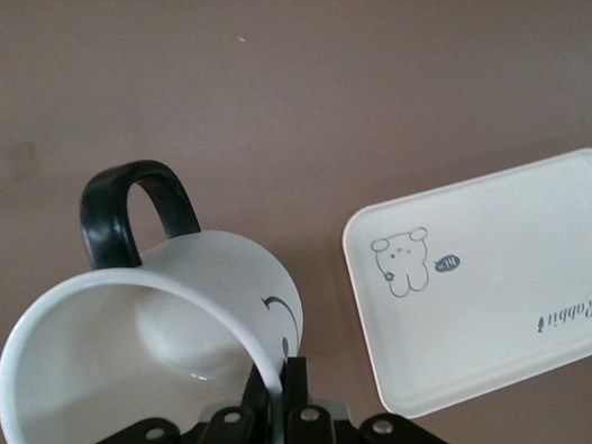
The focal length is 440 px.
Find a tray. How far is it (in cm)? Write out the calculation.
Position in the image: (491, 280)
Opposite edges: (469, 180), (522, 379)
Span in pixels = √((522 − 469)² + (379 − 180)²) = 206 px
Physical span ≈ 22.1 cm
Distance = focal length × physical span / span in pixels = 440 × 22.1 / 206 = 47.2 cm
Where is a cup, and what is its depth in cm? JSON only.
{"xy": [156, 334], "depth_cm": 21.1}
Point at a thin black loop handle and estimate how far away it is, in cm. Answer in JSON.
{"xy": [107, 233], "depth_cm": 12.9}
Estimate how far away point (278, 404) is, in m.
0.136
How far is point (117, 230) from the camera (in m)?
0.130
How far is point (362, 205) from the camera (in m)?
0.422
